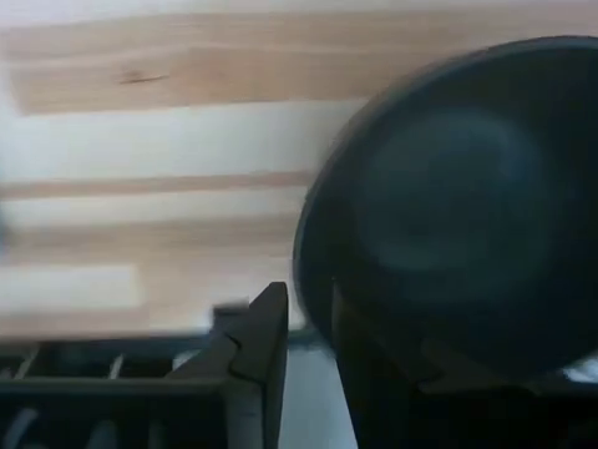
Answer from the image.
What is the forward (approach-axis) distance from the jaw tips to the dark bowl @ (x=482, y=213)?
10.3 centimeters

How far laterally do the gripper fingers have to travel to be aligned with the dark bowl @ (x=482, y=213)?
right: 9.9 centimeters

